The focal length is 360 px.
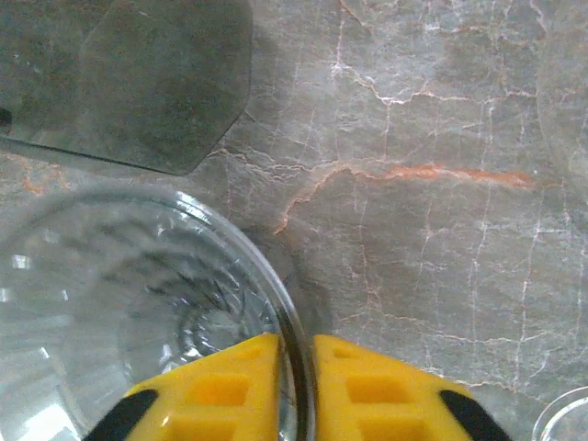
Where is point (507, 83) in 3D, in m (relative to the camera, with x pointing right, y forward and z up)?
(0.080, 0.136, 0.051)

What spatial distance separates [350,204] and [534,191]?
0.231 feet

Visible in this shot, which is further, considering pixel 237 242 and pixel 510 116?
pixel 510 116

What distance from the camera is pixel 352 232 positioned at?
0.506 feet

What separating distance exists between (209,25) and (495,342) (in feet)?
0.606

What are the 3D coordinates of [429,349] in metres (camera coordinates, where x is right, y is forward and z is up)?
(0.055, 0.149, -0.055)

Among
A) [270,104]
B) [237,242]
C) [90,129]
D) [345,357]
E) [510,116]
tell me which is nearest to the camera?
[345,357]

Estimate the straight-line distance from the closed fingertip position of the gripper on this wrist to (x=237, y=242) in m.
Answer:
0.033

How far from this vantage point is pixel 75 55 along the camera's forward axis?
7.19 inches

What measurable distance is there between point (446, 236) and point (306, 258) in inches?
2.33

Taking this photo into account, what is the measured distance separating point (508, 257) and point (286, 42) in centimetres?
12.8

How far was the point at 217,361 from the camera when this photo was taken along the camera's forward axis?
0.245ft

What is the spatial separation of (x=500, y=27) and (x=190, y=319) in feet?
0.557

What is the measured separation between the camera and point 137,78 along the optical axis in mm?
175

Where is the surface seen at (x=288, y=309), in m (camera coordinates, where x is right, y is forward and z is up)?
(-0.002, 0.091, -0.023)

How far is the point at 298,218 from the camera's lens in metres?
0.160

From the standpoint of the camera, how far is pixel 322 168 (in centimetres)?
15.6

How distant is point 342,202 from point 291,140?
35mm

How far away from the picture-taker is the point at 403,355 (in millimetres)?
152

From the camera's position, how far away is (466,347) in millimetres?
146

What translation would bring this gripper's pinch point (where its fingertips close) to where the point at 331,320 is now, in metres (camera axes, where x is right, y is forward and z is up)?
(0.014, 0.065, -0.010)

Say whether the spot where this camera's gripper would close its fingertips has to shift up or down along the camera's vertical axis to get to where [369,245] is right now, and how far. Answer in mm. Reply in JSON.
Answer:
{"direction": "up", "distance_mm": 23}

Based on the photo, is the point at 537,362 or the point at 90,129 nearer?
the point at 537,362

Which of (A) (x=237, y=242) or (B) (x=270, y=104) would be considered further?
(B) (x=270, y=104)

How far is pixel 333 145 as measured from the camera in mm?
154

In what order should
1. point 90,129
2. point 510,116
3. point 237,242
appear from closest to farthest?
point 237,242, point 510,116, point 90,129

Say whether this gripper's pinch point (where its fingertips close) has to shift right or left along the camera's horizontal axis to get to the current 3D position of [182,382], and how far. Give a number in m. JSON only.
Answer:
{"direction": "left", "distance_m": 0.022}
